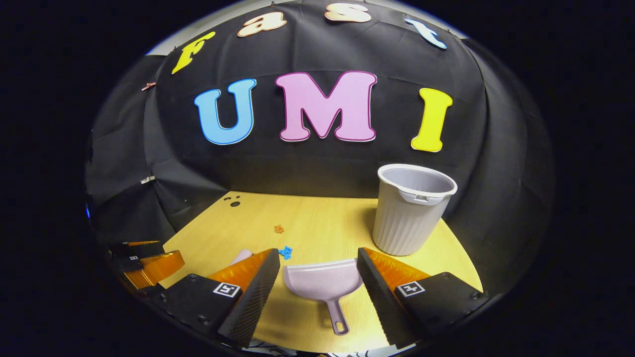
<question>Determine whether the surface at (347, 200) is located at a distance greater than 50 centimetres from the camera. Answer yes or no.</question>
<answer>Yes</answer>
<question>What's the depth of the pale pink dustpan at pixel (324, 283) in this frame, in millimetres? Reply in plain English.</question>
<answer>The pale pink dustpan at pixel (324, 283) sits 298 millimetres from the camera.</answer>
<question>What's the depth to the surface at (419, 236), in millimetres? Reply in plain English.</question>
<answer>The surface at (419, 236) appears at a camera distance of 307 millimetres.</answer>
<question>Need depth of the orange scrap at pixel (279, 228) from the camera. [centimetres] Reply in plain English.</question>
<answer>The distance from the camera to the orange scrap at pixel (279, 228) is 50.9 centimetres.</answer>
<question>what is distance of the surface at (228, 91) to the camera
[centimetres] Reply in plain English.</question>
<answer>Relative to the camera, the surface at (228, 91) sits at a depth of 42.7 centimetres.</answer>
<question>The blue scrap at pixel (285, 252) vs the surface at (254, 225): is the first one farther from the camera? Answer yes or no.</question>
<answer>No</answer>
